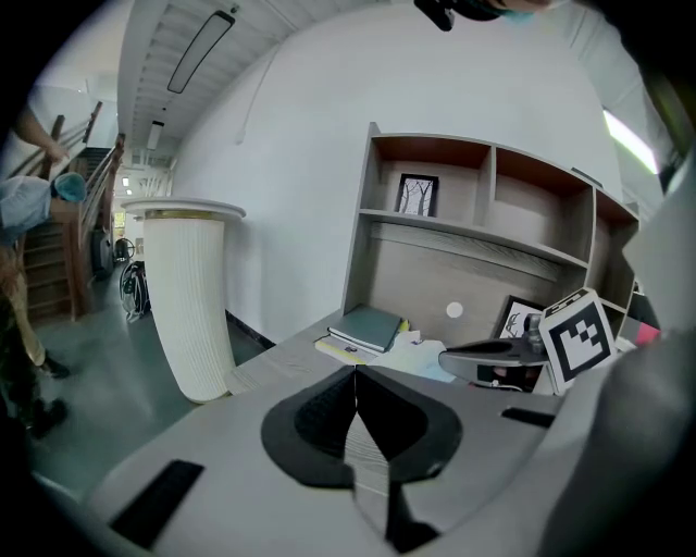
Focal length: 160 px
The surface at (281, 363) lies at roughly 30.5 cm from the camera.
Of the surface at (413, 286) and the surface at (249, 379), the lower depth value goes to the surface at (249, 379).
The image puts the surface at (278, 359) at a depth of 31.5 cm.
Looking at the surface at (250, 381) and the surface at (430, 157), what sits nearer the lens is the surface at (250, 381).
